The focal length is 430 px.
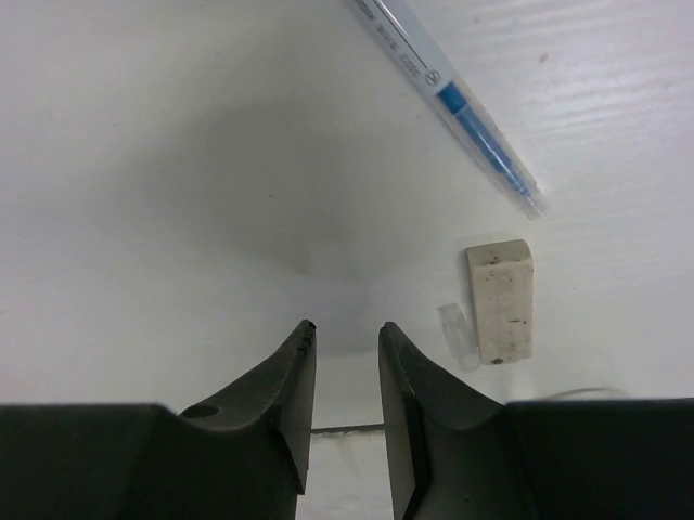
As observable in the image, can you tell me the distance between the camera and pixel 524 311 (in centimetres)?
15.9

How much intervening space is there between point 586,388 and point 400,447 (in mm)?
157

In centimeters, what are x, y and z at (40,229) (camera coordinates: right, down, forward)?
(-11.7, -1.3, 15.9)

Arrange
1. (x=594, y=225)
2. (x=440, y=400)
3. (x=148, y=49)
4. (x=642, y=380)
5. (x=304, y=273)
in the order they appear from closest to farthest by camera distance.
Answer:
(x=440, y=400) → (x=148, y=49) → (x=594, y=225) → (x=304, y=273) → (x=642, y=380)

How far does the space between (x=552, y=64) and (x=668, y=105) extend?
35 mm

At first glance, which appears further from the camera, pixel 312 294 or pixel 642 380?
pixel 642 380

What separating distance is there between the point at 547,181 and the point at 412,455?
0.101m

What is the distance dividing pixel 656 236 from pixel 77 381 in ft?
0.892

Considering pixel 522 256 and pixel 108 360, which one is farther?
pixel 108 360

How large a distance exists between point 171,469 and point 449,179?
11.6cm

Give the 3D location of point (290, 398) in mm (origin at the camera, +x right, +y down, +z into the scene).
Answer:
(-12, 26, 82)

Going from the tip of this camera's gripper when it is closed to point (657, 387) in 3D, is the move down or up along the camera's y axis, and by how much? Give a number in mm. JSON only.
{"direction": "down", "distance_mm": 34}

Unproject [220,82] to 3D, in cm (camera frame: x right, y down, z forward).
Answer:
(-3.7, -5.1, 12.0)

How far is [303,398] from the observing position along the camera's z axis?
0.105 m

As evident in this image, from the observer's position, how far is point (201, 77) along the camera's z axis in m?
0.119

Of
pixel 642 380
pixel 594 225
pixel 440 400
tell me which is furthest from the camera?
pixel 642 380

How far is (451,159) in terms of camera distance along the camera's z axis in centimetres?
13.0

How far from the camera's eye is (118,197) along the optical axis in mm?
147

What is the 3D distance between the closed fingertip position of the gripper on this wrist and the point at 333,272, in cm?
2.5

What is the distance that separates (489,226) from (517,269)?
0.059 feet

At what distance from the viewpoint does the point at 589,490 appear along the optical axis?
0.030 metres

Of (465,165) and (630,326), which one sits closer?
(465,165)

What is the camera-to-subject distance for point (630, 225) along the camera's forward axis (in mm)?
140

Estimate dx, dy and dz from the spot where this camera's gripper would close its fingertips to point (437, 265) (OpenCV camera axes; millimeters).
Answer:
(33, -22, 9)

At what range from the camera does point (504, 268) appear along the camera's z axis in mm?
148

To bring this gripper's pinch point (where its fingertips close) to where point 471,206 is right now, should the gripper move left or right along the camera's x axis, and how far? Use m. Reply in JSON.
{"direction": "right", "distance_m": 0.041}

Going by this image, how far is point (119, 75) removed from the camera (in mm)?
120
